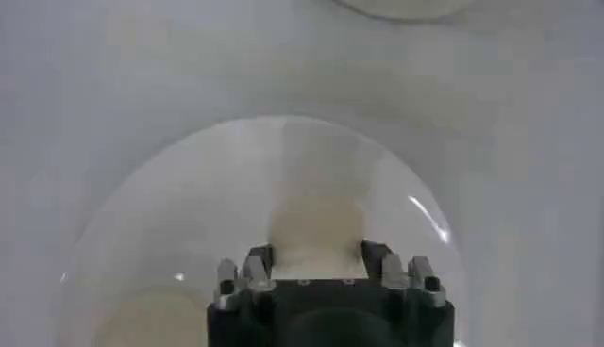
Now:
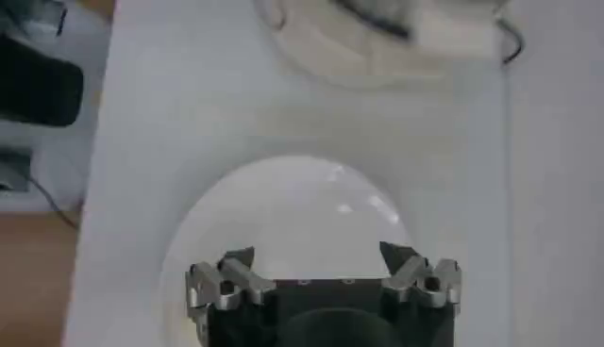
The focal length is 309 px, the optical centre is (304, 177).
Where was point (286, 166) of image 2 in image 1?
[274, 131]
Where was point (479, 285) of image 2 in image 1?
[553, 320]
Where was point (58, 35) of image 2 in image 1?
out of view
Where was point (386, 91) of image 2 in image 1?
[439, 27]
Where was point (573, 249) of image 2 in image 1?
out of view
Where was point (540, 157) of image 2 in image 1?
out of view
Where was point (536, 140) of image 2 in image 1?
out of view
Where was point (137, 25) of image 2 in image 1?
out of view
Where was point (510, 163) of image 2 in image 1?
out of view
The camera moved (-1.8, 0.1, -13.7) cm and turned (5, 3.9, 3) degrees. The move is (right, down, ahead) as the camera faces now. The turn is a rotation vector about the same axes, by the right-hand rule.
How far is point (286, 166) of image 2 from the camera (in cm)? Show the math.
Match in image 1: (274, 131)
Lens distortion: small
With the camera's turn undone = (274, 131) rotated by (-5, -3.9, -3) degrees = (251, 160)
Disparity in x = 251 − 286 = -35 px
Pixels from centre = 251 − 304 = -53 px
Depth = (focal length × move right − pixels from centre × move ahead) ÷ disparity = (309 × (-1.8) − (-53) × (-13.7)) ÷ (-35) = (-556.2 − 726.1) ÷ (-35) = -1282.3 ÷ (-35) = 36.6 cm
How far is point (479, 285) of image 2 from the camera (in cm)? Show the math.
Match in image 1: (553, 320)
Lens distortion: small
With the camera's turn undone = (553, 320) rotated by (-5, -3.9, -3) degrees = (537, 333)
Disparity in x = 537 − 479 = 58 px
Pixels from centre = 537 − 304 = 233 px
Depth = (focal length × move right − pixels from centre × move ahead) ÷ disparity = (309 × (-1.8) − 233 × (-13.7)) ÷ 58 = (-556.2 − (-3192.1)) ÷ 58 = 2635.9 ÷ 58 = 45.4 cm
